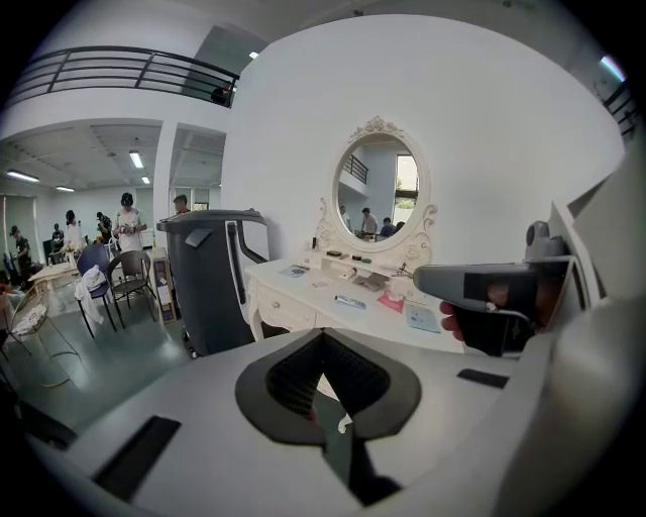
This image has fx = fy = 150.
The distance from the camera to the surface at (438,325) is 0.412 m.
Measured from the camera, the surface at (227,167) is 1.721 m away.
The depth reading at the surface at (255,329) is 0.861 m.
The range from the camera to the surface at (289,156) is 1.007 m.
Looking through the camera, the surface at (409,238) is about 0.643 m away.
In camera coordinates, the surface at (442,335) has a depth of 0.368 m.
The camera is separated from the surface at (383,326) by 0.419 m.
